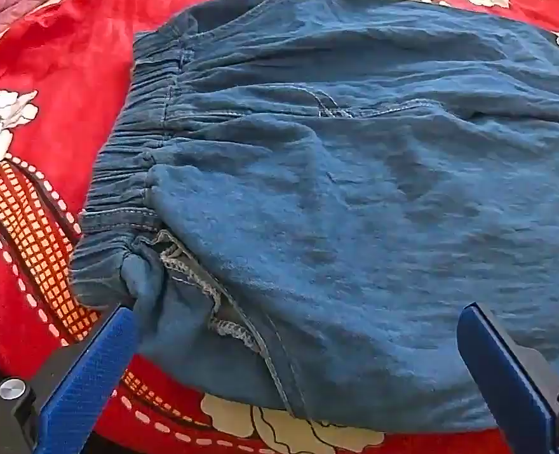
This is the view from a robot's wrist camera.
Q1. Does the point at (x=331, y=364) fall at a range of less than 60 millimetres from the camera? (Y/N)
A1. N

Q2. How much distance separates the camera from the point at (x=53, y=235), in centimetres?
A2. ~17.7 centimetres

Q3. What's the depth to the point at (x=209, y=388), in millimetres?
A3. ~137 millimetres

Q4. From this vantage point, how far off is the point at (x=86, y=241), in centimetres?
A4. ~16.1 centimetres

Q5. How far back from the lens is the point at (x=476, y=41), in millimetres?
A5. ~282 millimetres

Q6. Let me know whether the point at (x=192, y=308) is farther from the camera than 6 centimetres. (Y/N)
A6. Y

